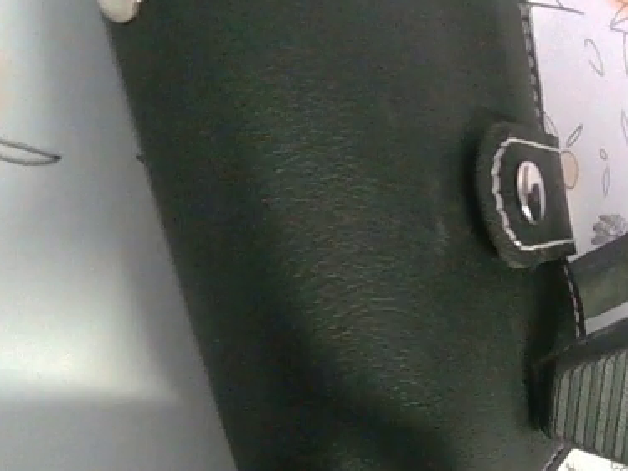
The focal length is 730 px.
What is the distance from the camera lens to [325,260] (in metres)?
0.086

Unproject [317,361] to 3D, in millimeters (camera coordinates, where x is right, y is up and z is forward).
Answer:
(1, -15, 86)

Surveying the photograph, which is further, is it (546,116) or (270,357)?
(546,116)

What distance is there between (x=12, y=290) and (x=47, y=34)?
3.2 cm

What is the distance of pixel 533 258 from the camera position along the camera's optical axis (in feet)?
0.364

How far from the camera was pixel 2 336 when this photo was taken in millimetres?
88

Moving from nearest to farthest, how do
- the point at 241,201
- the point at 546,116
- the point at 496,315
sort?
the point at 241,201 → the point at 496,315 → the point at 546,116

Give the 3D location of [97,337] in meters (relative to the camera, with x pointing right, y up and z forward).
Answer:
(-0.027, -0.013, 0.095)

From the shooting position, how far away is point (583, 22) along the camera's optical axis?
0.591ft

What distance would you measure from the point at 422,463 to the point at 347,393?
0.015 metres

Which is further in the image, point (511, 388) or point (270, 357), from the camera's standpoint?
point (511, 388)

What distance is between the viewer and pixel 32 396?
0.090 metres

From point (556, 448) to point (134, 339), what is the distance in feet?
0.253

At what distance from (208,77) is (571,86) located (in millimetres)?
119

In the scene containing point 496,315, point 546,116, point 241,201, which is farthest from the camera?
point 546,116

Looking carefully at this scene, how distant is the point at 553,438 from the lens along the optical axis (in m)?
0.120

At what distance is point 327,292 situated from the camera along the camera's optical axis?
8.6cm

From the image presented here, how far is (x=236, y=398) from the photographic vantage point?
9.0 cm

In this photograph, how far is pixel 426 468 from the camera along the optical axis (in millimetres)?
90

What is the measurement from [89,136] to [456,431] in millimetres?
61

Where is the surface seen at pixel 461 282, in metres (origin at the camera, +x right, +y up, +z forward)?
(0.020, -0.006, 0.098)

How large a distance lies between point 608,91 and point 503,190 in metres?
0.102
